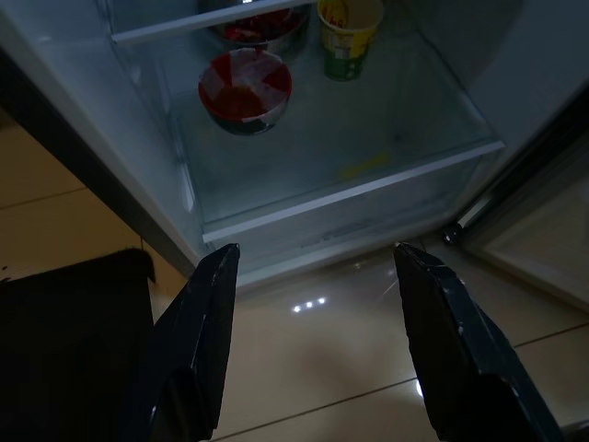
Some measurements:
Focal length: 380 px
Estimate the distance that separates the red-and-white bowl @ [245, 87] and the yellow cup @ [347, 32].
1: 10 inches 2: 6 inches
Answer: 2
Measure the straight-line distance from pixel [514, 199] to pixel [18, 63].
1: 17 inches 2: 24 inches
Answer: 2
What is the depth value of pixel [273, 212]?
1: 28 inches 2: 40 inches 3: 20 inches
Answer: 3
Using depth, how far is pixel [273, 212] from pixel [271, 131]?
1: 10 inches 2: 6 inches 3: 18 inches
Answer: 2
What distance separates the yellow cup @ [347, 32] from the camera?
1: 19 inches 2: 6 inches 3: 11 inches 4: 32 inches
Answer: 1
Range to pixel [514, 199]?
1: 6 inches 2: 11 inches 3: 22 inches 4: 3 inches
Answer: 3
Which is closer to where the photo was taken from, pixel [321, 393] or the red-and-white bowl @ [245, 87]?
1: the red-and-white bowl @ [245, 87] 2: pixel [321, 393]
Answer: 1
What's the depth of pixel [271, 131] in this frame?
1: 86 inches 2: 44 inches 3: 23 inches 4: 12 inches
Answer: 3
